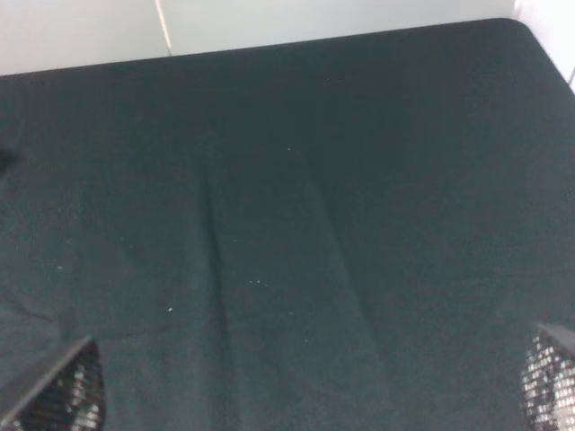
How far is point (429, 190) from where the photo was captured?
47.9 cm

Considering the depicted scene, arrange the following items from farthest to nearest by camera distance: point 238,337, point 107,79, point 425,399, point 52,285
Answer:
point 107,79 → point 52,285 → point 238,337 → point 425,399

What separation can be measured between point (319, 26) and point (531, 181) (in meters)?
0.305

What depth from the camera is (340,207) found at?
473 mm

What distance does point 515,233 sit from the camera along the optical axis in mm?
444

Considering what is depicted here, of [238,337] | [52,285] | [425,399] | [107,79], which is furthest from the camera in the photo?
[107,79]

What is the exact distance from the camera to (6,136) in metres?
0.566

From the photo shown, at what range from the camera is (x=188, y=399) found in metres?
0.373

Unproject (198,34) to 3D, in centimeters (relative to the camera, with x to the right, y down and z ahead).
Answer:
(-10.5, -21.0, 63.6)

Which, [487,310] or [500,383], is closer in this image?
[500,383]

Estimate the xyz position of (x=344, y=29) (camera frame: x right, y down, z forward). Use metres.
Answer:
(0.065, -0.220, 0.645)

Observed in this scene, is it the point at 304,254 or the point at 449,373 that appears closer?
the point at 449,373

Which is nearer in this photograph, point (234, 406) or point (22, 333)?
point (234, 406)

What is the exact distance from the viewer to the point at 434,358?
0.381 metres

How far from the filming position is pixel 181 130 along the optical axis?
0.554 m

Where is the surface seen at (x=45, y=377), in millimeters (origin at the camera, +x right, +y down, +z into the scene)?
(-39, 26, 88)

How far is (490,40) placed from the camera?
24.44 inches

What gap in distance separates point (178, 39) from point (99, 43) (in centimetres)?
9.0

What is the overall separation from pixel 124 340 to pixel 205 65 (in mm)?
347

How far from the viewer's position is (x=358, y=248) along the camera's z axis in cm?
44.3

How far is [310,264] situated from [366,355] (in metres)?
0.086

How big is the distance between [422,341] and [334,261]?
0.092 m

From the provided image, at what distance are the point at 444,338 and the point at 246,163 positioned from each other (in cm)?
23.9
